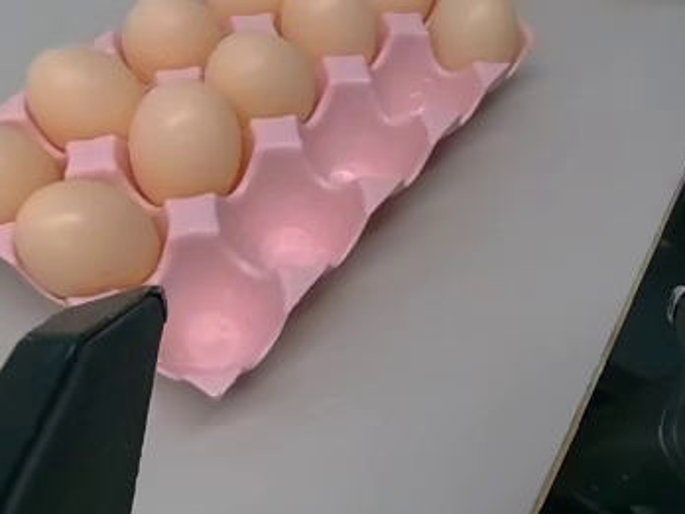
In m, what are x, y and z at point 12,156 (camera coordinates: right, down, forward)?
(-0.106, -0.032, 0.249)

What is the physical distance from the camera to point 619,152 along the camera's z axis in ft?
1.12

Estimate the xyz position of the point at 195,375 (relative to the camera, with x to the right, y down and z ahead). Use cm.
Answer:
(-4.2, 3.4, 22.1)

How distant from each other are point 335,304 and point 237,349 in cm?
4.2

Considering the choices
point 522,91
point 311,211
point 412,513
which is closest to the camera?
point 412,513

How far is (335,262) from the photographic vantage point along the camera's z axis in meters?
0.26

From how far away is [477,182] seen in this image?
32.0 cm

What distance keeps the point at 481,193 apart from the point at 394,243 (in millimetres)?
46

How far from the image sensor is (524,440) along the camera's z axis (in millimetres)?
249

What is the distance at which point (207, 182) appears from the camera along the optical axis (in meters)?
0.26

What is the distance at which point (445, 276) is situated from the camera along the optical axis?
0.29m

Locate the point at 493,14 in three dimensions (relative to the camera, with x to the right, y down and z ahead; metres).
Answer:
(0.062, -0.100, 0.321)

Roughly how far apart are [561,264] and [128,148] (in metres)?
0.16

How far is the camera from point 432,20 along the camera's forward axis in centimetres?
33.0

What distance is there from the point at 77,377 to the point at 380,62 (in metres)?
0.26

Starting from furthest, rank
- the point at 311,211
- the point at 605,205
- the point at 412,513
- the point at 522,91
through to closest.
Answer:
the point at 522,91 → the point at 605,205 → the point at 311,211 → the point at 412,513

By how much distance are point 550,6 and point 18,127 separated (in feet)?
0.90

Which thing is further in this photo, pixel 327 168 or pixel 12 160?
pixel 327 168

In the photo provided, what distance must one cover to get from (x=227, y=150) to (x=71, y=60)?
65 mm

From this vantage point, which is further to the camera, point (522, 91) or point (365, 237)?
point (522, 91)

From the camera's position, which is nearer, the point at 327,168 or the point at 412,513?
the point at 412,513

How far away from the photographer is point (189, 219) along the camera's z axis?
248mm

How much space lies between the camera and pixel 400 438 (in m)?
0.24
